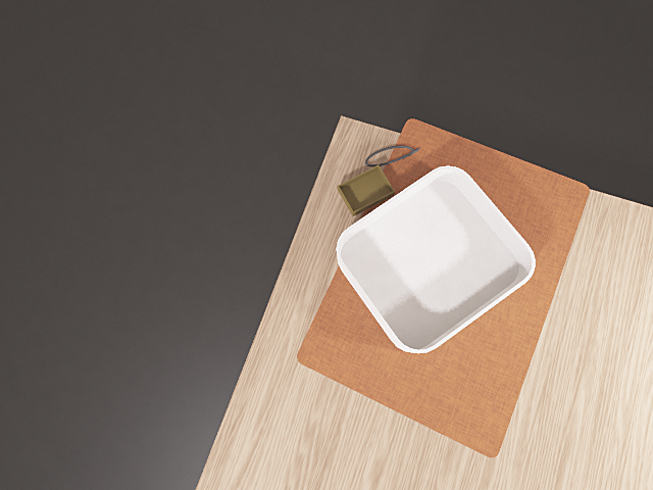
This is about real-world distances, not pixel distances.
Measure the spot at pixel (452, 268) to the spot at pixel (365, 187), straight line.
23 centimeters
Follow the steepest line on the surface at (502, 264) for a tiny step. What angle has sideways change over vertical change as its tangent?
90°
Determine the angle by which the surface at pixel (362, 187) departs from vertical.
90°
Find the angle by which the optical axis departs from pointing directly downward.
14°
